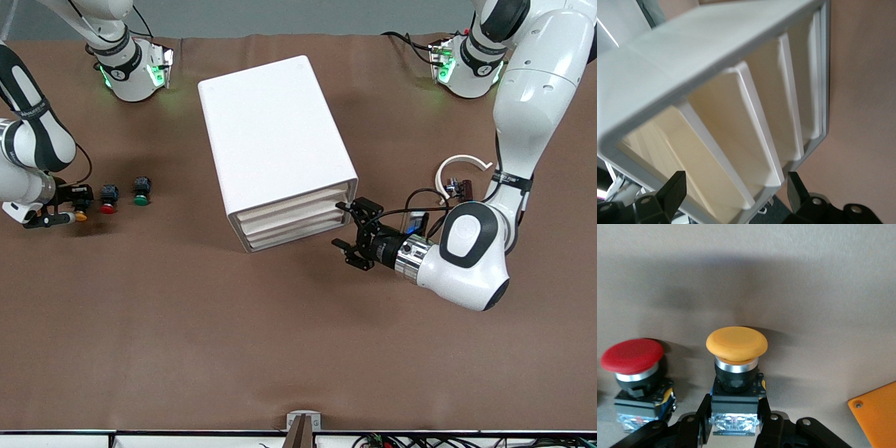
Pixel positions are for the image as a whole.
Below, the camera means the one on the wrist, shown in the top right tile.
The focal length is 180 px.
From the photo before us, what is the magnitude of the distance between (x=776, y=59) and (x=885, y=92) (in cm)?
15.9

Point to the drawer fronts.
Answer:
(737, 131)

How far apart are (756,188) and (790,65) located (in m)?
0.237

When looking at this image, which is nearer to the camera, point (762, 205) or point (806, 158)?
point (762, 205)

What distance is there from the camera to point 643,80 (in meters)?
0.179

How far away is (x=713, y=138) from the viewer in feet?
0.656

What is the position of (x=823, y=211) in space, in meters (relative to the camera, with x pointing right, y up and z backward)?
(0.041, -0.053, -0.097)

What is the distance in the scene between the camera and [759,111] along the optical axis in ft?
0.711

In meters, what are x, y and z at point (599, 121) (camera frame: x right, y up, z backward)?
(-0.116, -0.006, -0.140)

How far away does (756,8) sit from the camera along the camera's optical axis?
257 millimetres

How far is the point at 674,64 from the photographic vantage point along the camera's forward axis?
183 mm

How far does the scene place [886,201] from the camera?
1.271ft

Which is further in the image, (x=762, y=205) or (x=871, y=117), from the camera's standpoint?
(x=762, y=205)

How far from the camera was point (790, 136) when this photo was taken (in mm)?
336

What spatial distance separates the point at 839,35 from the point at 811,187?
0.594m

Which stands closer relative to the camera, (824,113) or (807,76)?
(807,76)

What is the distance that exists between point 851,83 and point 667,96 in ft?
0.853

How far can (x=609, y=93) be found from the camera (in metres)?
0.179
